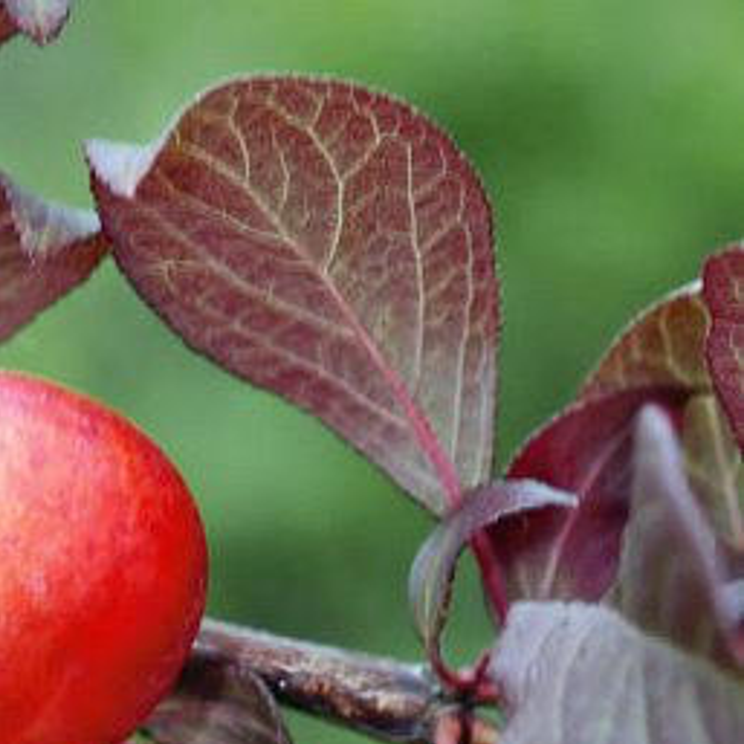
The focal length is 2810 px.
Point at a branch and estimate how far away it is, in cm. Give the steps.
Position in the image: (348, 687)
Opposite edges: (198, 635), (493, 742)
Apparent span = sqrt((493 - 198)**2 + (742 - 635)**2) = 314 px
Actual span ~ 2.8 cm
Distance = focal length * actual span / apparent span = 2810 * 2.8 / 314 = 25.1 cm
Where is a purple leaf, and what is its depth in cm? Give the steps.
Position in the image: (325, 267)
Opposite edges: (175, 123), (493, 429)
Apparent span = sqrt((493 - 175)**2 + (429 - 123)**2) = 441 px
Actual span ~ 3.7 cm
Distance = focal length * actual span / apparent span = 2810 * 3.7 / 441 = 23.6 cm
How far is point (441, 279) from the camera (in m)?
0.238
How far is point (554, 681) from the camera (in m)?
0.204
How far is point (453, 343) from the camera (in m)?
0.242
